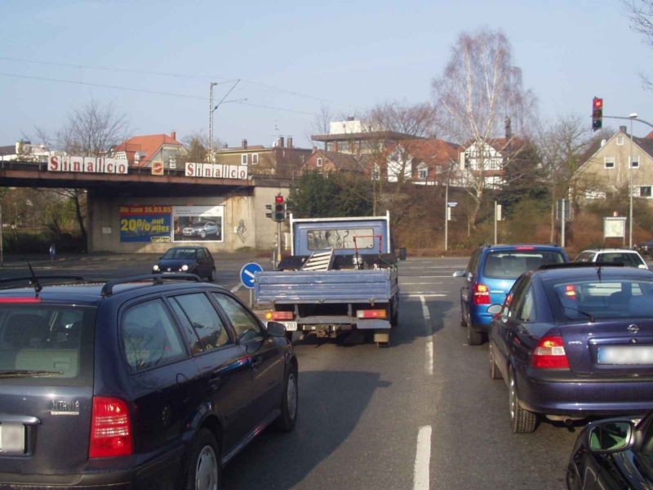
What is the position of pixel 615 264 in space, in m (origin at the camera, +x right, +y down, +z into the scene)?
(3.16, 0.21, 8.20)

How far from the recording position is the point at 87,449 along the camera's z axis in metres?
3.94

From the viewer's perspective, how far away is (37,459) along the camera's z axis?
395cm

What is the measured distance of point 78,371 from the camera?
13.3 ft

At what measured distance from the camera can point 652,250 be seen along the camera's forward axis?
156 ft

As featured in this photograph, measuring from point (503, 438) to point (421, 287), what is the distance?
19763mm

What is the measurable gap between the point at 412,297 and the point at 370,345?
9644 mm

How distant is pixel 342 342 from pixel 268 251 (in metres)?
40.9

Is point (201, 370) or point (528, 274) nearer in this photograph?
point (201, 370)

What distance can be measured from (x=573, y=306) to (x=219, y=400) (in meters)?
3.41

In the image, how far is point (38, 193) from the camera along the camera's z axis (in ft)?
211

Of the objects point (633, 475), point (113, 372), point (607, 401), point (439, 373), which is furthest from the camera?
point (439, 373)

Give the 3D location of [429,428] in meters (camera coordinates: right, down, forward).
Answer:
(0.99, 1.75, 7.20)

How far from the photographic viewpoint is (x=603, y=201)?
53.5 m

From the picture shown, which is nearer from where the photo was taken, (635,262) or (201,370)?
(201,370)

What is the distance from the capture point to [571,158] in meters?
49.7

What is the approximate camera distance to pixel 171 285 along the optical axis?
5.27 meters

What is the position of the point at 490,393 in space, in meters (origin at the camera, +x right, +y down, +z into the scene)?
(1.92, 1.74, 8.84)

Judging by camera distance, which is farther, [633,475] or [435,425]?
[435,425]

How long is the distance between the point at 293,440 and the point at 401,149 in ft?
152

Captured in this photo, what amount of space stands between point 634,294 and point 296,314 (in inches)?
244

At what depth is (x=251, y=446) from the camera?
263 inches

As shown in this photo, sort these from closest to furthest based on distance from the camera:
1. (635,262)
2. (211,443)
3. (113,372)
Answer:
(113,372) → (211,443) → (635,262)
